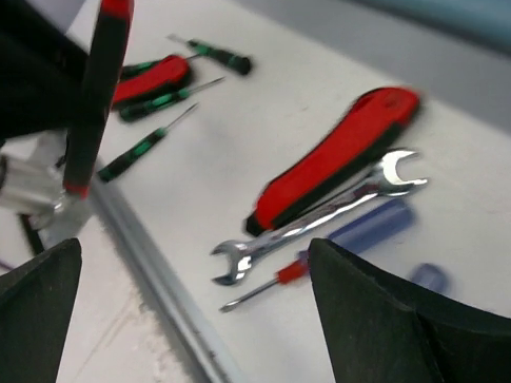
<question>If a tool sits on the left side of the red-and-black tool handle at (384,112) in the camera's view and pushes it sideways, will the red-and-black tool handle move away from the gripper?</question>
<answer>yes</answer>
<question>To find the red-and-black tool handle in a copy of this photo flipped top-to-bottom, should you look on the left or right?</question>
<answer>right</answer>
